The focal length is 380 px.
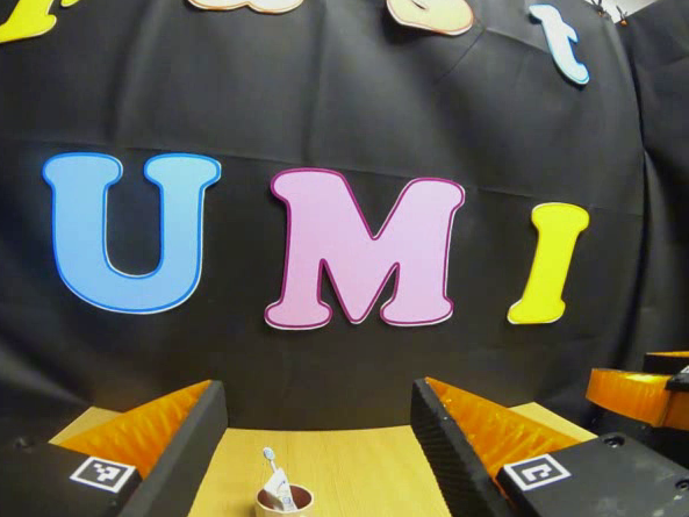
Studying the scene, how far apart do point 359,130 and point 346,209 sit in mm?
163

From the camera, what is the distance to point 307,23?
23.01 inches

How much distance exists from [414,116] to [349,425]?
2.366 feet

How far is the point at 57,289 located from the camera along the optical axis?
543mm

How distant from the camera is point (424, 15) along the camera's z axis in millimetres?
625

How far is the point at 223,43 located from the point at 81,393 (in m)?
0.87

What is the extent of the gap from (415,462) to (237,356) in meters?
0.42

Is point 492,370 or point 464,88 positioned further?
point 492,370

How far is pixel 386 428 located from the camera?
754 mm

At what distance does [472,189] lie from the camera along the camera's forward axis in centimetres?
68.1

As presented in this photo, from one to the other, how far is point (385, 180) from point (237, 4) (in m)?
0.51

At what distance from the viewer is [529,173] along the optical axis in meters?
0.69

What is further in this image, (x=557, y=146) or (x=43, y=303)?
(x=557, y=146)

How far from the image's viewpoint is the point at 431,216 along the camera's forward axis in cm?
67.1

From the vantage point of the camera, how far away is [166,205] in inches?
22.15

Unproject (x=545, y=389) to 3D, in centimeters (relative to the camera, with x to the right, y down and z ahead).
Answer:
(52.0, 39.6, 80.8)

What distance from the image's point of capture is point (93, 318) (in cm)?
57.4

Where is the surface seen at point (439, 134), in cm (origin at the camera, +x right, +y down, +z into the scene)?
(18.6, -26.4, 65.6)

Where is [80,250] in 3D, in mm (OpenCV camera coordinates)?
(-453, -4, 527)

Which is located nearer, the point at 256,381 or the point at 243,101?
the point at 243,101

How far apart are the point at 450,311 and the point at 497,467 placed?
654 millimetres
